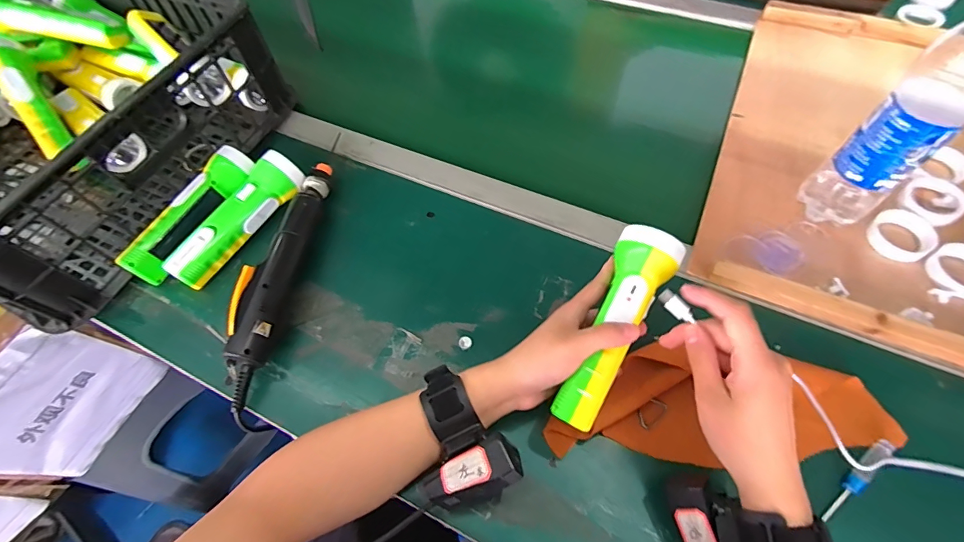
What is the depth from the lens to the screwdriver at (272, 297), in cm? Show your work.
Opposite edges: (320, 162), (251, 432)
Physical size across the line of sight ≈ 28.5 cm
Apparent size = √((320 - 251)² + (432 - 162)²) = 279 px
Focal length ≈ 440 px
Distance = focal length × physical size / apparent size = 440 × 28.5 / 279 = 44.9 cm
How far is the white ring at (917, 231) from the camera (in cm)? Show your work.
Opposite edges: (866, 236), (938, 236)
Physical size across the line of sight ≈ 7.3 cm
Apparent size = 938 - 866 = 72 px
Distance = focal length × physical size / apparent size = 440 × 7.3 / 72 = 44.6 cm
